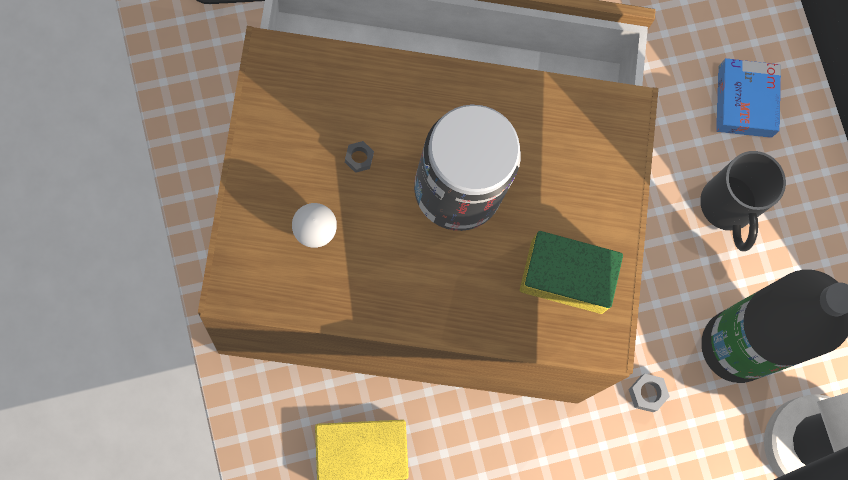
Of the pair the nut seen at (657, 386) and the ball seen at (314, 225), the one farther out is the nut.
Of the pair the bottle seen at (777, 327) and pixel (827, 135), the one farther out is pixel (827, 135).
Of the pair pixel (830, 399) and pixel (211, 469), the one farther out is pixel (211, 469).
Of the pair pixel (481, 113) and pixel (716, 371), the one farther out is pixel (716, 371).
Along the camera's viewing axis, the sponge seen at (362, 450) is 1.45 meters out.
